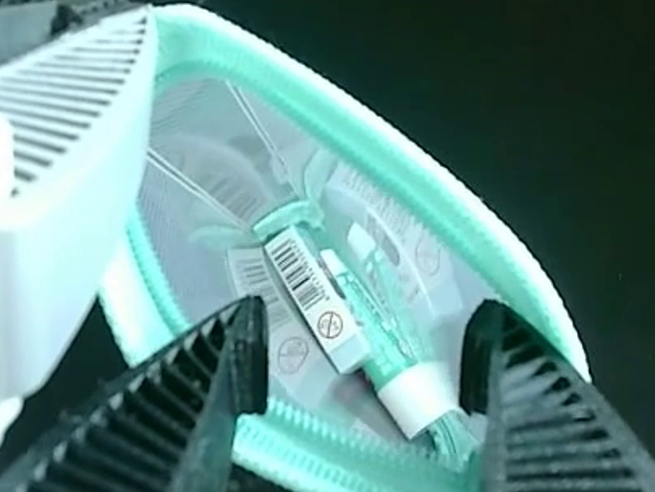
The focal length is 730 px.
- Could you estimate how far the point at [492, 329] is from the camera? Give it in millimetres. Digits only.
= 119
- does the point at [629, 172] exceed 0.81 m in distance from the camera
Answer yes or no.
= No
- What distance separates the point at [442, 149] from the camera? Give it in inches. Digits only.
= 14
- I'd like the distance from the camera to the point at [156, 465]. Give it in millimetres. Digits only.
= 98
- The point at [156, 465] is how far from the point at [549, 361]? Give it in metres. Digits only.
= 0.06
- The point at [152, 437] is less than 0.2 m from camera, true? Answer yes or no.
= Yes
